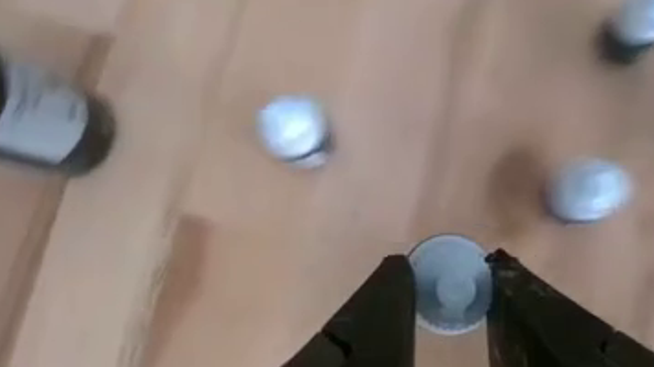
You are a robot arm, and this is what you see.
**I'm trying to figure out if point (511, 349) or point (480, 180) is closer to the camera. Which? Tell me briefly.**
Point (511, 349).

**Find the depth of point (168, 164). Use metres. Tell me briefly.**
About 0.221 metres.

**Need the closer of point (625, 22) and point (202, 166) to the camera. Tell me briefly.**
Should be point (625, 22).

**For this image, determine the depth of point (489, 186). Use metres. Tell me briefly.**
Around 0.203 metres.

**Using depth, how far is point (19, 283) from point (489, 186), in metres? Tell me briefly.**
approx 0.170 metres

**Tell me how far into the scene point (19, 283) sits, measured from the camera. Use metres. Tell me briefly.**
0.224 metres from the camera.

